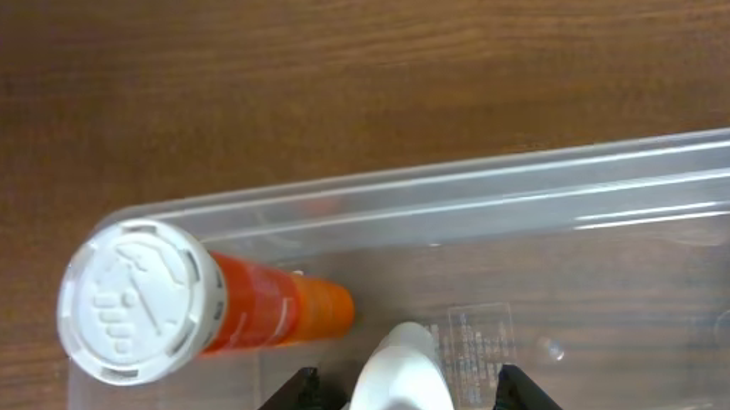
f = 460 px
In the horizontal range covered by the orange tube and the white cap at (x=142, y=298), is the orange tube at the left or right end?
(A) left (B) right
B
From the viewpoint of someone standing in front of the camera but facing away from the lens, on which side, right or left, does the orange tube sit relative to the white cap at (x=142, y=298)?
(A) right (B) left
A
